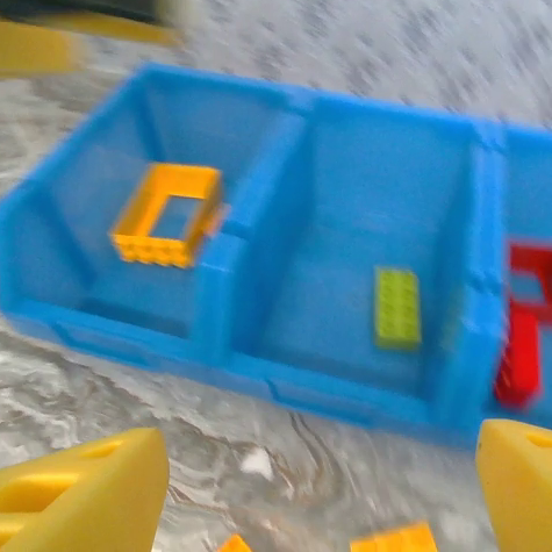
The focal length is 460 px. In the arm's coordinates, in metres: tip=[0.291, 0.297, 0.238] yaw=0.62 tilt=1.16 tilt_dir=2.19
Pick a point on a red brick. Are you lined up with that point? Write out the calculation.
Red brick: at (518, 366)
Spot straight below the gripper: below the image
Offset right in the image ≈ 0.140 m
Offset up in the image ≈ 0.121 m
Image right, in the arm's axes = (cos(yaw), sin(yaw)) = (cos(0.62), sin(0.62)) = (0.814, 0.581)
Image up, in the arm's axes = (-sin(yaw), cos(yaw)) = (-0.581, 0.814)
Move = offset right × image right + offset up × image up = 0.140 × (0.814, 0.581) + 0.121 × (-0.581, 0.814) = (0.044, 0.180) m
Goal = tip + move = (0.291, 0.297) + (0.044, 0.180) = (0.335, 0.477) m
Distance to move = √(0.044² + 0.180²) = 0.185 m
Lined up (within 0.02 m)? 0.185 ≥ 0.02, so no
